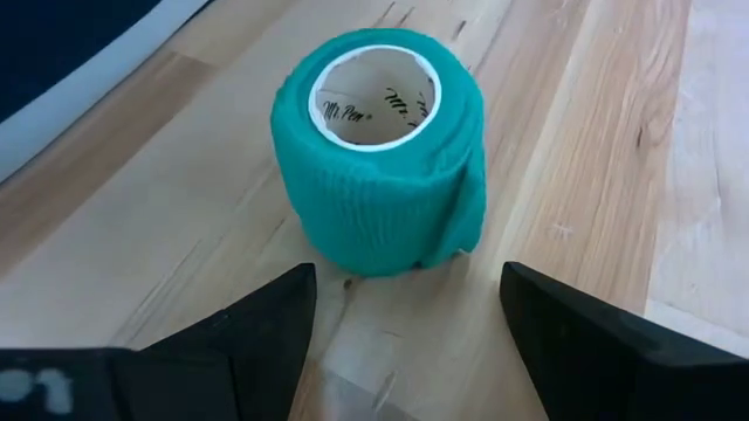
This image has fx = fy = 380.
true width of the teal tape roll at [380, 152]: 1.7 in
